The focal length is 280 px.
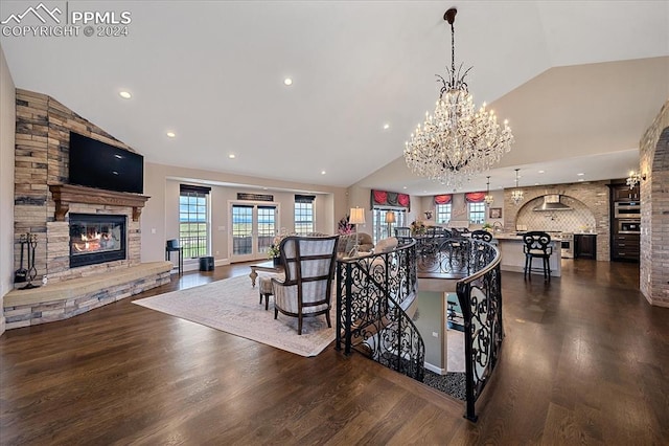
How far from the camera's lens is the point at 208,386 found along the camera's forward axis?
2297mm

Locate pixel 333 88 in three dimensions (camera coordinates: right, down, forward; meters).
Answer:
(-0.01, -2.51, 5.15)

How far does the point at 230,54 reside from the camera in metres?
4.00

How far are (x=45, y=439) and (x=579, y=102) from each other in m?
8.53

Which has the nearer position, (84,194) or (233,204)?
(84,194)

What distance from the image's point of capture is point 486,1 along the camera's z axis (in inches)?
153

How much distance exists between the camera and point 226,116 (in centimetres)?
532

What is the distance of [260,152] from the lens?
6.83 meters

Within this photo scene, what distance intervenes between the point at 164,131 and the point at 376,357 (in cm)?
555

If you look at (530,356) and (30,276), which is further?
(30,276)

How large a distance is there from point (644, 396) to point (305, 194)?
9534 mm

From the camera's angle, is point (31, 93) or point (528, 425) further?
point (31, 93)

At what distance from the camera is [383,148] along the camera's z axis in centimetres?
802

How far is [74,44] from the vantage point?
3461 millimetres

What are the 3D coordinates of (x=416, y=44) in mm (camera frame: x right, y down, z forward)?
(1373, -2981, 4605)

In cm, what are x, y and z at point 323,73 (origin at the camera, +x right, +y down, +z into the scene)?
(-19, -255, 472)

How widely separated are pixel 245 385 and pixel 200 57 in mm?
4234

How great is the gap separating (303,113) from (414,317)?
14.9 ft

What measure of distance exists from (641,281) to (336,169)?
733cm

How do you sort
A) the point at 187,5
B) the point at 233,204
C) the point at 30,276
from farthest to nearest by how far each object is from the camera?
the point at 233,204
the point at 30,276
the point at 187,5

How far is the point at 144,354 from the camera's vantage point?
2.87 meters

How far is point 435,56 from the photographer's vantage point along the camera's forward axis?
499 cm

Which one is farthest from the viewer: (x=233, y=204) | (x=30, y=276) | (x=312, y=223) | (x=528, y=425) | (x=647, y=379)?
(x=312, y=223)
